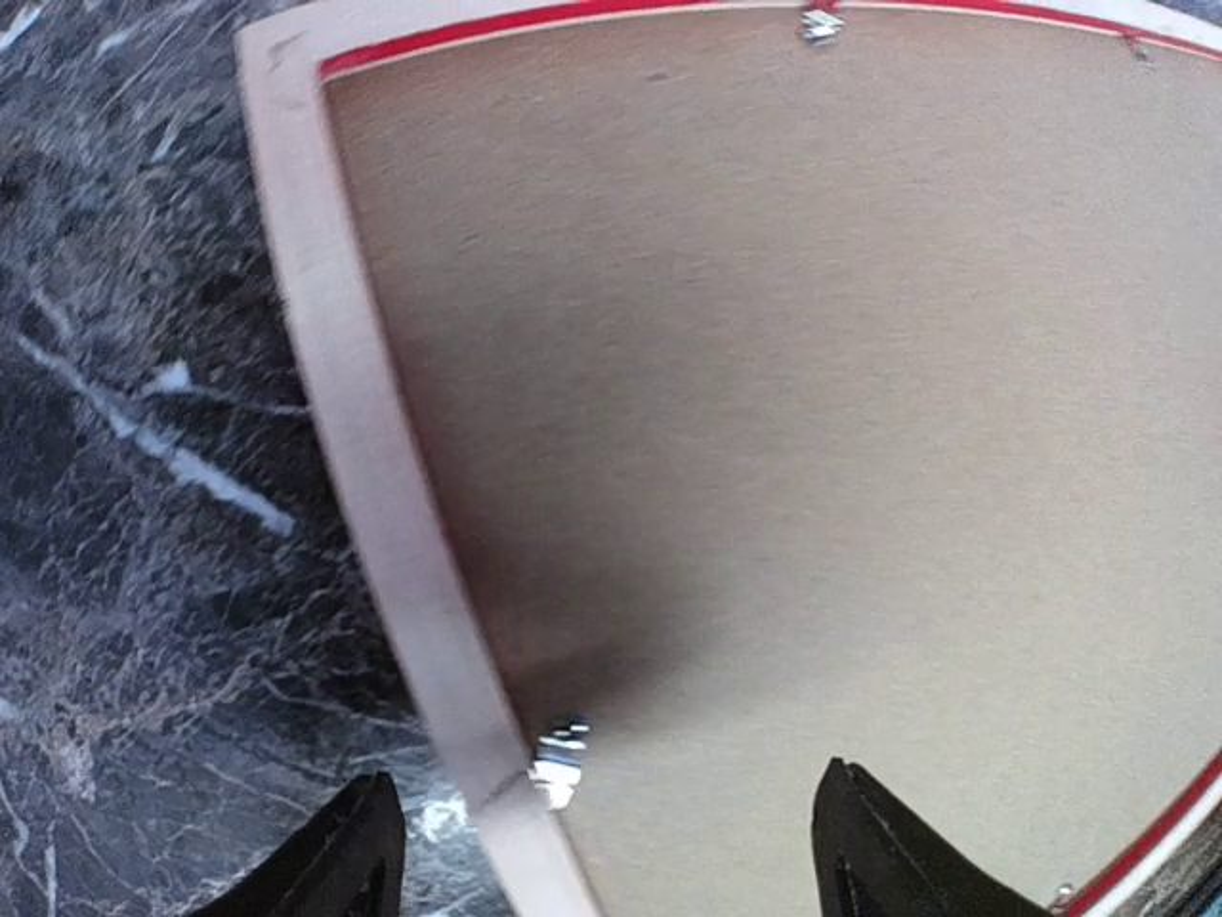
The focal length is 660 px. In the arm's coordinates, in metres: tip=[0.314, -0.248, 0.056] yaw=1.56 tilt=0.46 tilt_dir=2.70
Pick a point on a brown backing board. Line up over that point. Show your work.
Brown backing board: pixel (808, 362)
Where the gripper would land: (571, 717)
Error right in the picture ~ 0.054 m
Error up in the picture ~ 0.075 m
Picture right, in the arm's axes = (cos(yaw), sin(yaw)) = (cos(1.56), sin(1.56)) = (0.011, 1.000)
Picture up, in the arm's axes = (-sin(yaw), cos(yaw)) = (-1.000, 0.011)
Move = error right * picture right + error up * picture up = 0.054 * (0.011, 1.000) + 0.075 * (-1.000, 0.011) = (-0.074, 0.055) m
New position = tip + move = (0.314, -0.248) + (-0.074, 0.055) = (0.240, -0.193) m
Distance to move = sqrt((-0.074)**2 + 0.055**2) = 0.092 m
Lined up before the move (within 0.02 m)? 0.092 >= 0.02, so no
